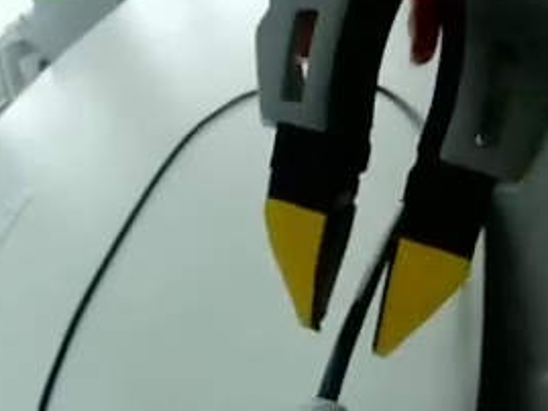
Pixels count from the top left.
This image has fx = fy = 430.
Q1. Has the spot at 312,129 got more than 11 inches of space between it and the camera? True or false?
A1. false

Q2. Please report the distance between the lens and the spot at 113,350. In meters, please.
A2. From where the picture was taken, the spot at 113,350 is about 0.293 meters away.

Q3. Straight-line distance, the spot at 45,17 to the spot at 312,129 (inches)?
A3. The distance separating the spot at 45,17 and the spot at 312,129 is roughly 63.4 inches.

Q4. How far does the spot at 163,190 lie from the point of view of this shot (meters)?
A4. The estimated depth of the spot at 163,190 from the camera is 0.414 meters.

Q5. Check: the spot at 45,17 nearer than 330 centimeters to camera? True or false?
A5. true

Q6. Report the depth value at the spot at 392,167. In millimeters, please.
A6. Measured from the camera, the spot at 392,167 is 320 millimeters away.

